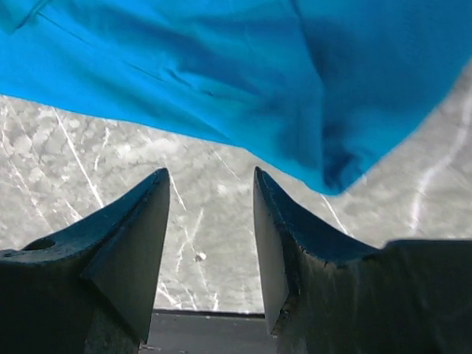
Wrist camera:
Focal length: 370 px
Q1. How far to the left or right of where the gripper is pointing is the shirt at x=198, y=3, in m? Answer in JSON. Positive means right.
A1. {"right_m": -0.006}

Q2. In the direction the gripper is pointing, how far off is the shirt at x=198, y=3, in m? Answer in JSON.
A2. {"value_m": 0.064}

